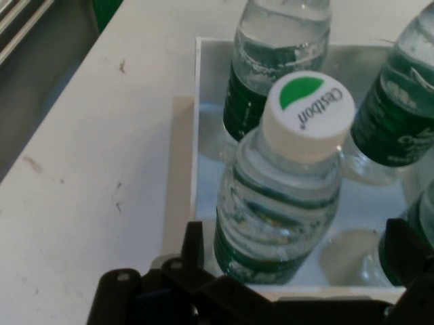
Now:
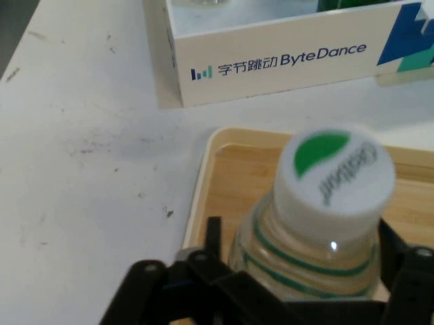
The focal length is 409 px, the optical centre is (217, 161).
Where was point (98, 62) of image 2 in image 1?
[98, 221]
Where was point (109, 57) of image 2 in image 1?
[113, 215]
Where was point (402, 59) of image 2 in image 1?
out of view
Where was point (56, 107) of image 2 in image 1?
[30, 284]
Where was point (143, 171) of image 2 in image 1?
out of view
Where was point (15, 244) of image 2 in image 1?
out of view
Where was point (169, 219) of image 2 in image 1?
out of view
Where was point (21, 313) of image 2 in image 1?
out of view
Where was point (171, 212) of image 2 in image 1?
out of view
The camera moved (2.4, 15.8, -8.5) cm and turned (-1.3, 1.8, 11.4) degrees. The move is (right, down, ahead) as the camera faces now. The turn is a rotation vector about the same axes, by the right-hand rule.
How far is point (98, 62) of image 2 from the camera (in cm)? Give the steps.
In image 1: (98, 221)
Lens distortion: small
Without the rotation = (98, 221) rotated by (1.3, -1.8, -11.4) degrees = (98, 236)
Parallax in y = 236 − 62 = 174 px
Pixels from centre = 236 − 161 = 75 px
Depth = (focal length × move down − pixels from centre × move ahead) ÷ parallax = (409 × 15.8 − 75 × (-8.5)) ÷ 174 = (6462.2 − (-637.5)) ÷ 174 = 7099.7 ÷ 174 = 40.8 cm
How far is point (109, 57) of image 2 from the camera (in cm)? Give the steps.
In image 1: (113, 215)
Lens distortion: small
Without the rotation = (113, 215) rotated by (1.3, -1.8, -11.4) degrees = (112, 227)
Parallax in y = 227 − 57 = 170 px
Pixels from centre = 227 − 161 = 66 px
Depth = (focal length × move down − pixels from centre × move ahead) ÷ parallax = (409 × 15.8 − 66 × (-8.5)) ÷ 170 = (6462.2 − (-561)) ÷ 170 = 7023.2 ÷ 170 = 41.3 cm
